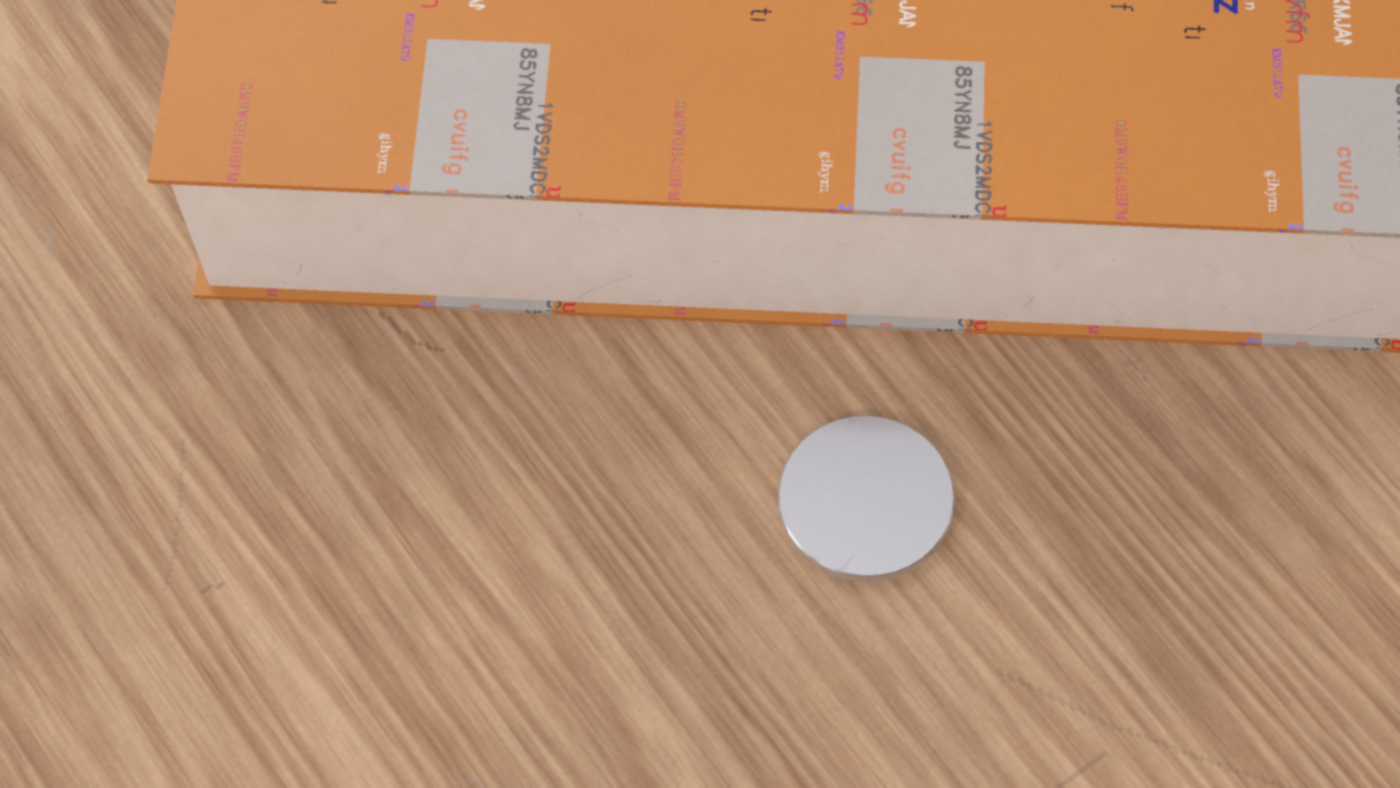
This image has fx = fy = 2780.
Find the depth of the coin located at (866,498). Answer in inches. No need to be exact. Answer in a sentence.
The camera is separated from the coin located at (866,498) by 14 inches.
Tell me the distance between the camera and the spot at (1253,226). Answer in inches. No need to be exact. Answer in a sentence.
The distance between the lens and the spot at (1253,226) is 13 inches.
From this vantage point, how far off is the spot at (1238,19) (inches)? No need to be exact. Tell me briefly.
The camera depth at the spot at (1238,19) is 13 inches.
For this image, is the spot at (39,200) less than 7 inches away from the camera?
no
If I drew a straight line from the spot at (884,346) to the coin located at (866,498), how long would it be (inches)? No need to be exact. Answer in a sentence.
As the crow flies, the spot at (884,346) to the coin located at (866,498) is 1 inch.
